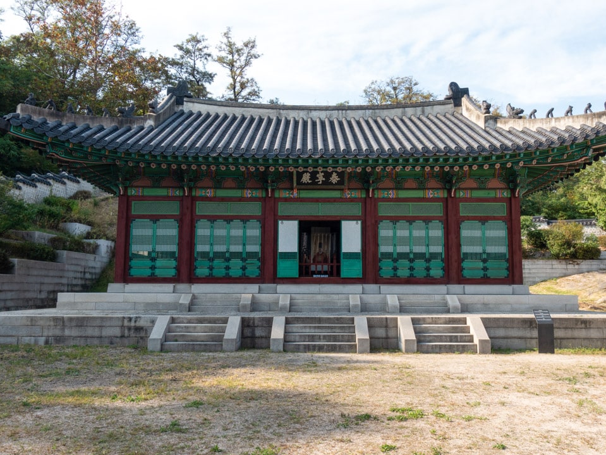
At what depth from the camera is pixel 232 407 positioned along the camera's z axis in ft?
19.0

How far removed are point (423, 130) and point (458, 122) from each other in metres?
1.52

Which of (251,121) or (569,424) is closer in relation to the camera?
(569,424)

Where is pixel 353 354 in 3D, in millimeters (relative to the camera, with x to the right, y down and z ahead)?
(1038, 2597, 9661)

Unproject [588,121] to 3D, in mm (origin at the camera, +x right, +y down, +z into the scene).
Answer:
(7967, -2961, 13018)

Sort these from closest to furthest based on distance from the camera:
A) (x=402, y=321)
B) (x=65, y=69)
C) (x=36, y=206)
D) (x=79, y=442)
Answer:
(x=79, y=442) < (x=402, y=321) < (x=36, y=206) < (x=65, y=69)

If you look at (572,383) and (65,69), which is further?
(65,69)

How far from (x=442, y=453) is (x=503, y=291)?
10.2m

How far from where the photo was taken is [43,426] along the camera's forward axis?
506 cm

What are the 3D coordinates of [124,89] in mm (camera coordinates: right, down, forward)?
(-12158, -9380, 32493)

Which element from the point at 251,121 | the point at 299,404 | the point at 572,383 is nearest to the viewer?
the point at 299,404

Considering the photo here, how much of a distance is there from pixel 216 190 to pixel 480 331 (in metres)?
8.24

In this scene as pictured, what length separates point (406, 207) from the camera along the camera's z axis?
1407cm

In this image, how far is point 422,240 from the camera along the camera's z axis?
13940 millimetres

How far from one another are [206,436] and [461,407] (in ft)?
10.2

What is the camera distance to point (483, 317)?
35.5 ft

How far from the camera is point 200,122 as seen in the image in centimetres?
1668

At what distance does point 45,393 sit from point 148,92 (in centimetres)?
3057

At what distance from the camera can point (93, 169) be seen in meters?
13.8

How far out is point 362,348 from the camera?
984 centimetres

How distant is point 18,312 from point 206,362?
20.1 feet

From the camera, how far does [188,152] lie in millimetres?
12389

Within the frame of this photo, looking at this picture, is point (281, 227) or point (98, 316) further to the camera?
point (281, 227)
